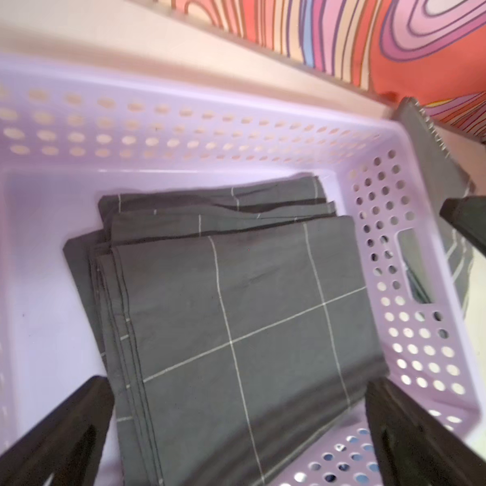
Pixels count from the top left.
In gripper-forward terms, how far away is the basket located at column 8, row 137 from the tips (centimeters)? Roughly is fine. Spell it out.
nine centimetres
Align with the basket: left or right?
left
